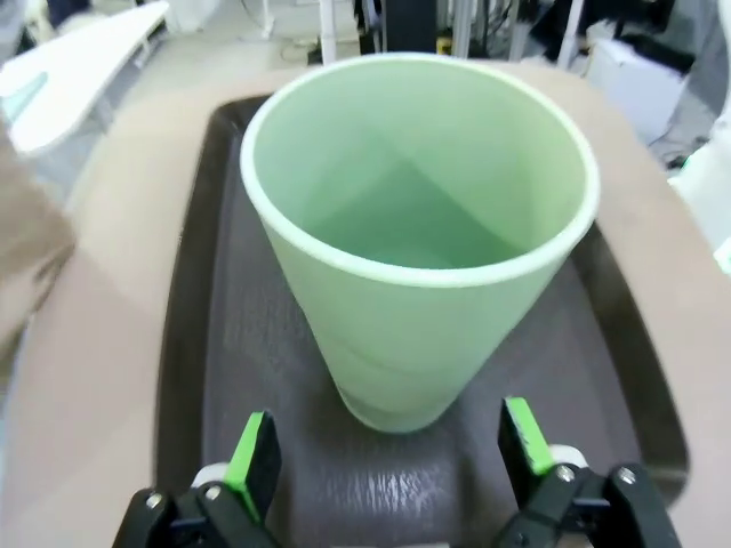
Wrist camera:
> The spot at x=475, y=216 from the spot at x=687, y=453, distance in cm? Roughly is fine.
19 centimeters
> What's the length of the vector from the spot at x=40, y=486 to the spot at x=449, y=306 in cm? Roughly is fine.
28 centimeters
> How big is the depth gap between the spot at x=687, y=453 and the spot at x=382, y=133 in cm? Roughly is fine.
3 centimeters
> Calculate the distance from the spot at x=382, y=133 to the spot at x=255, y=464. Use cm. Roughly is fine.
12 centimeters
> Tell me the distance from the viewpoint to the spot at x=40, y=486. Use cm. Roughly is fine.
18 centimeters
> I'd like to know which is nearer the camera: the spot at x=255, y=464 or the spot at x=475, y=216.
the spot at x=255, y=464
